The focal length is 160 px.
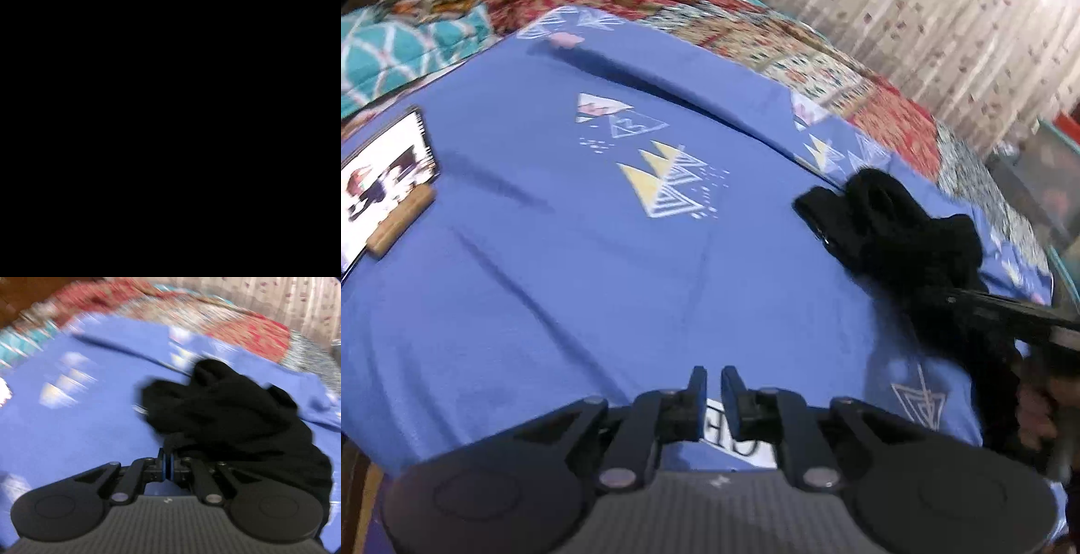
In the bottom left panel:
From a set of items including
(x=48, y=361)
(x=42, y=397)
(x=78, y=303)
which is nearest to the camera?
(x=42, y=397)

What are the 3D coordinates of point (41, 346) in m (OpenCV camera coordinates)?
(-0.600, -0.324, 0.532)

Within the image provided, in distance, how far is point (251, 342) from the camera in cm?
43.6

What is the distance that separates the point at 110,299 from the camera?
27.02 inches

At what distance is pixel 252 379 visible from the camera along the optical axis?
14.95 inches

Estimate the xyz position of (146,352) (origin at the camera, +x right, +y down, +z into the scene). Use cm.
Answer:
(-6.6, -19.1, 46.2)

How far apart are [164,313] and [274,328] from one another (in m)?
0.53

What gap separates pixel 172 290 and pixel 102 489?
1.31 meters

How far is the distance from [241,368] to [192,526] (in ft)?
1.44

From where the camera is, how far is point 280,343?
1.563ft

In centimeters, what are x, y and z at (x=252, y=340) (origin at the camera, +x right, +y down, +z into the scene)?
(28.5, -24.9, 44.1)

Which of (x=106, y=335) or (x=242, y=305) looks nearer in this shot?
(x=106, y=335)

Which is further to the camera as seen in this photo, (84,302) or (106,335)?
(84,302)

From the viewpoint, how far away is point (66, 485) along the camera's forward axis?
0.184 feet

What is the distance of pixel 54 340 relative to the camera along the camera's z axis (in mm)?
577

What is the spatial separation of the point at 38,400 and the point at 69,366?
6.26 inches

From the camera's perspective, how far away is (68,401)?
0.30m

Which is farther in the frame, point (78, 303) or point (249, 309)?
point (249, 309)

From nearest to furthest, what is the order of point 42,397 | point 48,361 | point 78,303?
point 42,397, point 48,361, point 78,303

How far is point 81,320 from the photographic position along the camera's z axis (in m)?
0.63

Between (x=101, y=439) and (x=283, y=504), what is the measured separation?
266mm

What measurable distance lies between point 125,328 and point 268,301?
1.03 m

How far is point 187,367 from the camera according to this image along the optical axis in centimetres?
42.7
